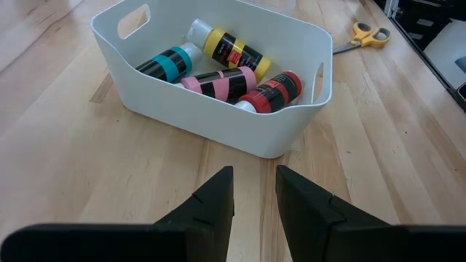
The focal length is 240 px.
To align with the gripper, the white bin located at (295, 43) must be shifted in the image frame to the left.
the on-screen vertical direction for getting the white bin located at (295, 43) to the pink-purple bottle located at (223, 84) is down
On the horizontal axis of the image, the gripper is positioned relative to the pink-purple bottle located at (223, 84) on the right.
